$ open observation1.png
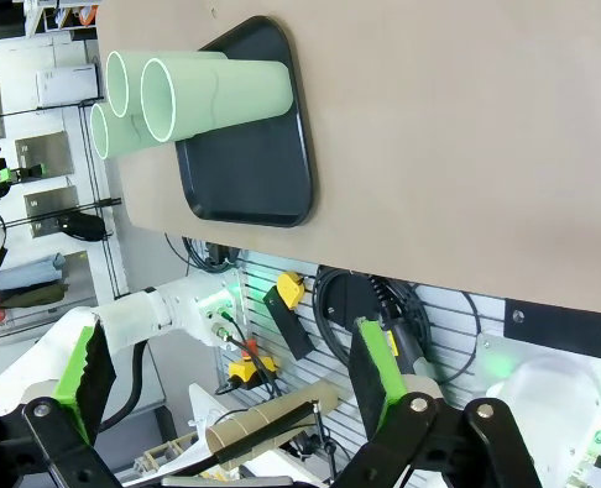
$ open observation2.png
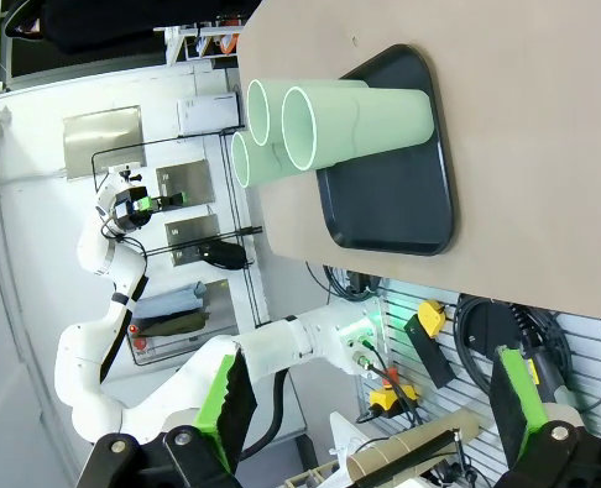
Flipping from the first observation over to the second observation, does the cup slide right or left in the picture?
Right.

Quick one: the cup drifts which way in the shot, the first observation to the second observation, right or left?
Right.

